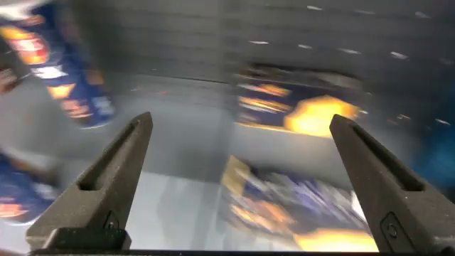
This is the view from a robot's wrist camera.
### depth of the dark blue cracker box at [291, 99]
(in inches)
15.0 in.

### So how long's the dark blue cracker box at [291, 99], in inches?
8.7 in.

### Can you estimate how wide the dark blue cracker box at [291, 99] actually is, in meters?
0.114 m.

